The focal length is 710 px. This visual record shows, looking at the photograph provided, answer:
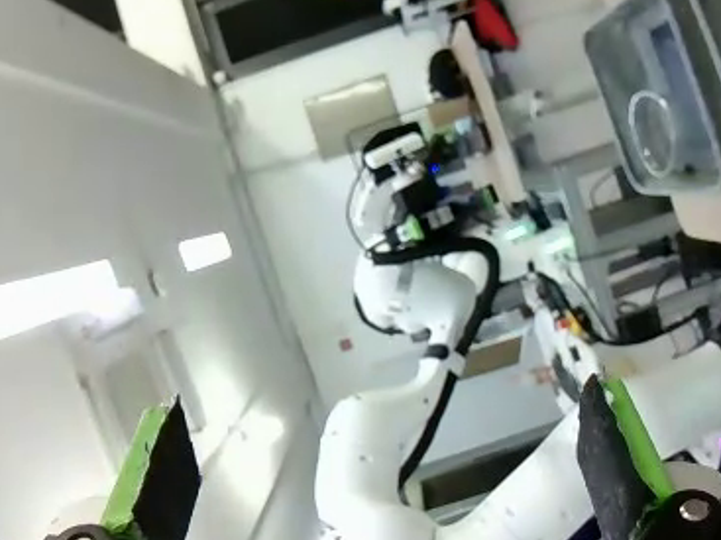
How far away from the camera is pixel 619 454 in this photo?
11.5 cm

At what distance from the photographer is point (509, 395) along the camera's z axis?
18.065 ft

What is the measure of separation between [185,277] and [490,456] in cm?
292.7

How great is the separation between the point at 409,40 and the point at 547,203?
3.771 m

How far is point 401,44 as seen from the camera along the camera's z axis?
5.773 meters

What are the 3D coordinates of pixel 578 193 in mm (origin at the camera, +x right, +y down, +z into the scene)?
(692, -237, 2198)

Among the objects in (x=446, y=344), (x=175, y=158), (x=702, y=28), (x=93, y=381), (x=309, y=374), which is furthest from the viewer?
(x=309, y=374)

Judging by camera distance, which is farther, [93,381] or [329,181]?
[329,181]

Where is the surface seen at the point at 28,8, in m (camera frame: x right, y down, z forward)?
(-1.693, -1.301, 3.207)

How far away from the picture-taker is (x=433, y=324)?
1.025 metres

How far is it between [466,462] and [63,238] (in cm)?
378.6

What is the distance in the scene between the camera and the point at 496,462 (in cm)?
555.1

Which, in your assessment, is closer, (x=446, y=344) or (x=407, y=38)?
(x=446, y=344)

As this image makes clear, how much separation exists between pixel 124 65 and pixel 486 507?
4.119m

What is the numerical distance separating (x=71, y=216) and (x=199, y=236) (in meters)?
1.491

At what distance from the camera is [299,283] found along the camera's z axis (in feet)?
19.465

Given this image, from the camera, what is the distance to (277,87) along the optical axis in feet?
19.223

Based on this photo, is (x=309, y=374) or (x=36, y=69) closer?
(x=36, y=69)

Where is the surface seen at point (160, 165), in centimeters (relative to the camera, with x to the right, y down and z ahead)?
(-124.4, -63.5, 430.3)

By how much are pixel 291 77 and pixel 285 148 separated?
603 millimetres

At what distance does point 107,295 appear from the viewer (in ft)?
10.150

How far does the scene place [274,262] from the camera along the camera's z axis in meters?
5.956

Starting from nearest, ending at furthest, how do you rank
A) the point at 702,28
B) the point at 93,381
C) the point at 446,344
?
1. the point at 702,28
2. the point at 446,344
3. the point at 93,381
